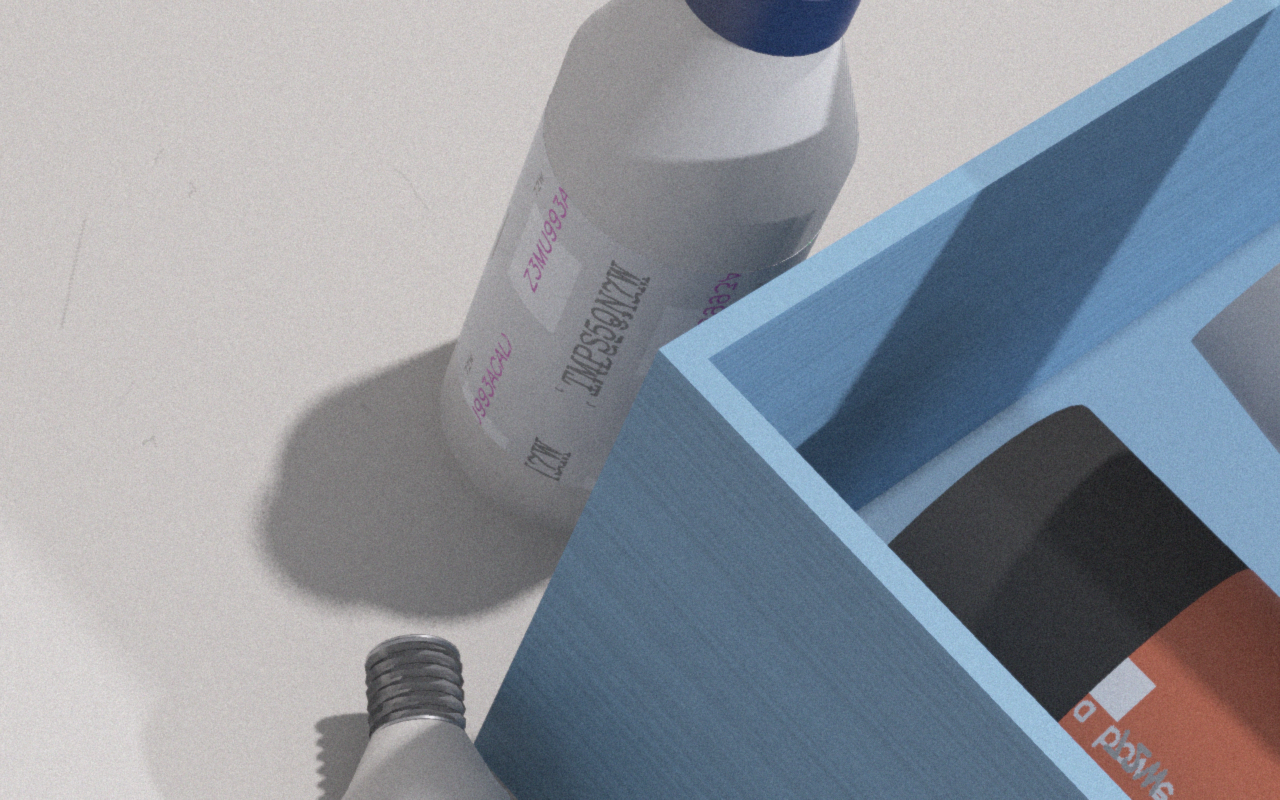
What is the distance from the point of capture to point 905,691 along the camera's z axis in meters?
0.420

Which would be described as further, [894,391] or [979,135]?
[979,135]

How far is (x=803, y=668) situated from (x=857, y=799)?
22 mm

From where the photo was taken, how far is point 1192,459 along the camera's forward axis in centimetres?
60.1

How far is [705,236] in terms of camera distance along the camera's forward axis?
48.2 cm

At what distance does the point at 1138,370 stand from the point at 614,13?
0.578 ft

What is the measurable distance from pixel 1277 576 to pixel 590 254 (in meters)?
0.176

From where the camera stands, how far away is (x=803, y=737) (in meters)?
0.444

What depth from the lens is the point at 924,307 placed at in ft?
1.613

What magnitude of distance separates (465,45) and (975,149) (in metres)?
0.114

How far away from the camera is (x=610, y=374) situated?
1.682 feet

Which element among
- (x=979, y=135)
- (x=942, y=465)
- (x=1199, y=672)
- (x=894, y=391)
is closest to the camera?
(x=1199, y=672)

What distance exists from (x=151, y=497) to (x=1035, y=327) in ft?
0.554

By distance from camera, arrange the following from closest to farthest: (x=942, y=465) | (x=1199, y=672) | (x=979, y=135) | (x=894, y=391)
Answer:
(x=1199, y=672), (x=894, y=391), (x=942, y=465), (x=979, y=135)

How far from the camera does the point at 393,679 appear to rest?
19.60 inches

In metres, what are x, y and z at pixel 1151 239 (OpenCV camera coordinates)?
(0.100, -0.031, 0.574)

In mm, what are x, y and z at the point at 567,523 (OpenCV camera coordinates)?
(-14, 23, 549)

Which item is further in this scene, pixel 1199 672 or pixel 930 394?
pixel 930 394

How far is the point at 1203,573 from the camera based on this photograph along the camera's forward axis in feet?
1.593

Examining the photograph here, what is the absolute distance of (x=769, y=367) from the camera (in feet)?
1.488

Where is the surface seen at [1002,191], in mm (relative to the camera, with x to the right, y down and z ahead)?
(58, -33, 472)

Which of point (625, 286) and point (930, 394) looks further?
point (930, 394)
